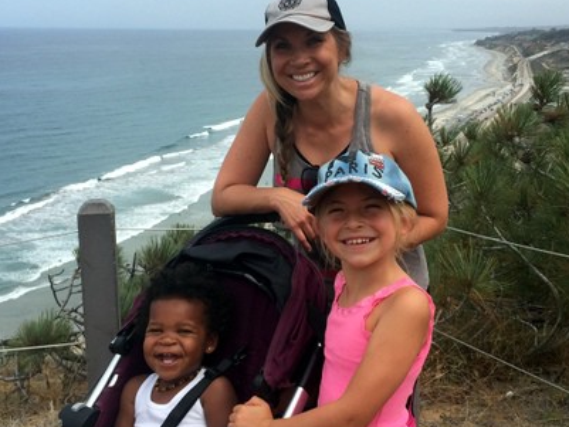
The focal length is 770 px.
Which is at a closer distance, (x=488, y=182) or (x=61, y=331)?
(x=488, y=182)

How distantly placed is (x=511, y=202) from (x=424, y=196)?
2.28 m

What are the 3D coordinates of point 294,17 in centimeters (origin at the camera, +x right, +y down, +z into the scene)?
(3, -50, 197)

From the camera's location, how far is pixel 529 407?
4.30 m

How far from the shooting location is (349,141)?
6.97ft

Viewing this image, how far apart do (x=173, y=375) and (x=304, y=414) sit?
701 millimetres

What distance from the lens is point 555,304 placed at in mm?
4461

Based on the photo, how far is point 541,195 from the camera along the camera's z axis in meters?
4.07

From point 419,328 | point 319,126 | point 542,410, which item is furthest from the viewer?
point 542,410

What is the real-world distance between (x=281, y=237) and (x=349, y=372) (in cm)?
72

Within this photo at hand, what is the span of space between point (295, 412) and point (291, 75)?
2.91 feet

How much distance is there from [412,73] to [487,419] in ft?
206

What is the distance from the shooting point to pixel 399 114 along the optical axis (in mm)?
2068

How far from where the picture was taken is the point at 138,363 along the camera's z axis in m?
2.55

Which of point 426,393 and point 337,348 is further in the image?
point 426,393

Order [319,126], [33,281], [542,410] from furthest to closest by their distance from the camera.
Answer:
[33,281]
[542,410]
[319,126]

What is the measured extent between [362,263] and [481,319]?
3.12m

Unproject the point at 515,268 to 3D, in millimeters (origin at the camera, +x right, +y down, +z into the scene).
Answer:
(1353, 323, 4508)

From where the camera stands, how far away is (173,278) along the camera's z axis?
2.43m

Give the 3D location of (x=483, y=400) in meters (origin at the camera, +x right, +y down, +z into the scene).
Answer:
(1.14, 1.08, 4.45)

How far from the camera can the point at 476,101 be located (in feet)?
136

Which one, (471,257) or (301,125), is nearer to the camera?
(301,125)

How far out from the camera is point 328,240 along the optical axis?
182cm
